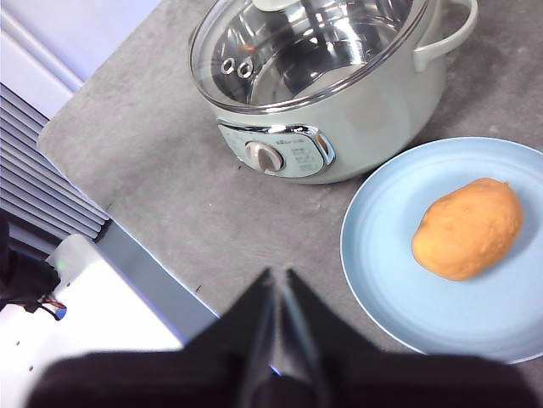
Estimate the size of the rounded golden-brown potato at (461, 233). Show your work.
Physical size ≈ 8.7 cm
Opposite edges: (414, 257), (520, 205)
Apparent size = √((520 - 414)² + (257 - 205)²) = 118 px
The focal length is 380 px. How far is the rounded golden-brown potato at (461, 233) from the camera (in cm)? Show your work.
Distance = focal length · physical size / apparent size = 380 · 8.7 / 118 = 28.0 cm
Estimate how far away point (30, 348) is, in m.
0.48
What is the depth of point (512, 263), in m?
0.31
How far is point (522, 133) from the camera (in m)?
0.36
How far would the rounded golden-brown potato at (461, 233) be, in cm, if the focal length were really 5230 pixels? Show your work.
Distance = focal length · physical size / apparent size = 5230 · 8.7 / 118 = 385.6 cm
